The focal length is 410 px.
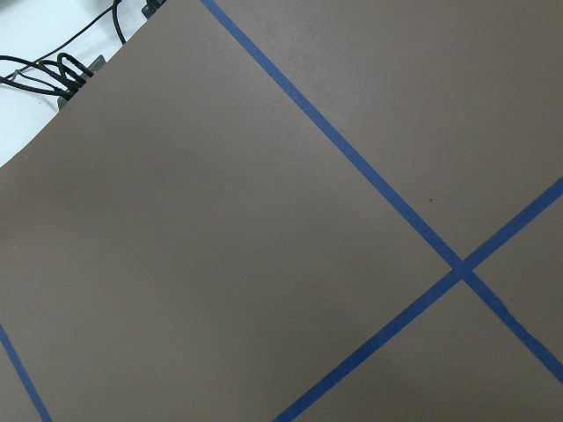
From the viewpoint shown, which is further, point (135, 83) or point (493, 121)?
point (135, 83)

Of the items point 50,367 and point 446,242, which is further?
point 50,367

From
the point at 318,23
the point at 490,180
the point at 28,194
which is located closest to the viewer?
the point at 490,180

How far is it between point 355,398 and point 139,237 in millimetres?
250

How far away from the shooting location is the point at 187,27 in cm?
42.5

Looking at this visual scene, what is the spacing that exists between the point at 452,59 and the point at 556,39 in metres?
0.08

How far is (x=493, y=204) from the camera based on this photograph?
322 mm

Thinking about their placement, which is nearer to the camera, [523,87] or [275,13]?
[523,87]

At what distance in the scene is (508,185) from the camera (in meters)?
0.32

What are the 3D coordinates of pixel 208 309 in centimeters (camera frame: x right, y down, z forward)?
(-6.8, 9.3, 37.5)

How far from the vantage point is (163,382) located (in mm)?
376

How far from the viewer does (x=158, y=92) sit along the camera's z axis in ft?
1.39

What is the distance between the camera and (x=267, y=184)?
0.38 m

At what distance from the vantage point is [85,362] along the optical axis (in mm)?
401

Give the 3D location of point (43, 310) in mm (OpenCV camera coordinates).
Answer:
(-249, 106, 424)

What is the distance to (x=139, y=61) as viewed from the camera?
0.44 meters

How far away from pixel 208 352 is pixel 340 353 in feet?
0.39

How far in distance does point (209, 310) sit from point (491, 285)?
0.24 metres

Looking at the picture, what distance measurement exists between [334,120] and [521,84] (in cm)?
15.3

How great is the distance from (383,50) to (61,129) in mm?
353

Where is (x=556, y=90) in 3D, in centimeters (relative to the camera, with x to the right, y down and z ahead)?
(21.9, -9.5, 32.2)

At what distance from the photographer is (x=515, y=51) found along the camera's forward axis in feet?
1.10

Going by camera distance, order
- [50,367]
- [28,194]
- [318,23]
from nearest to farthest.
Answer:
1. [318,23]
2. [50,367]
3. [28,194]
